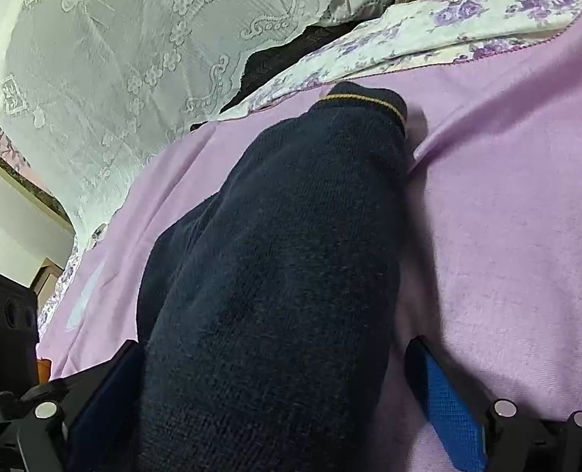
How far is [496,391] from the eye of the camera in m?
0.076

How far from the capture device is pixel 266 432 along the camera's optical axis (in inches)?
2.64

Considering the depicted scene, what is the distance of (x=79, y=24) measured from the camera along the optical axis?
0.458 m

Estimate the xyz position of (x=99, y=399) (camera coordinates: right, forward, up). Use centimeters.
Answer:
(-5.1, 6.7, -4.3)

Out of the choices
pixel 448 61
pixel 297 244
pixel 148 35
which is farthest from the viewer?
pixel 148 35

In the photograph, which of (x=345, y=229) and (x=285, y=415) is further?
(x=345, y=229)

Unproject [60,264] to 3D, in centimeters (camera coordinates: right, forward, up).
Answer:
(-128.6, 148.2, -14.7)

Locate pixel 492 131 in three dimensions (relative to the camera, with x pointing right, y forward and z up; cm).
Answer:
(9.7, 13.0, 5.1)

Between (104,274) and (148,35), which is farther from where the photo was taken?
(148,35)

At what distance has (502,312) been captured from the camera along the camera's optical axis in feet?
0.292

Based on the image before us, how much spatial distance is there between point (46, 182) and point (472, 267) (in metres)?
1.248

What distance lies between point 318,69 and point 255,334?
0.304 meters

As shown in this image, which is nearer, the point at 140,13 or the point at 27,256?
the point at 140,13

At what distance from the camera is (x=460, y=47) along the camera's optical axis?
0.167 meters

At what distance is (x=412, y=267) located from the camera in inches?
4.87

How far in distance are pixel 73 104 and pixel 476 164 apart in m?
0.880

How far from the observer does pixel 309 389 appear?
75 mm

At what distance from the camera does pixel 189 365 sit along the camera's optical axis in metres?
0.080

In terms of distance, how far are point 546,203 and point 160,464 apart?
0.499ft

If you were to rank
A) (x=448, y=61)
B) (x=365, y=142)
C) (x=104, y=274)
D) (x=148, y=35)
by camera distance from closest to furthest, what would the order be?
(x=365, y=142) < (x=448, y=61) < (x=104, y=274) < (x=148, y=35)

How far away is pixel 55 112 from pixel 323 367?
0.961 m

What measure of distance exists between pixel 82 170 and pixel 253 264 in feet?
3.225

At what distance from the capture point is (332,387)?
7.7 centimetres
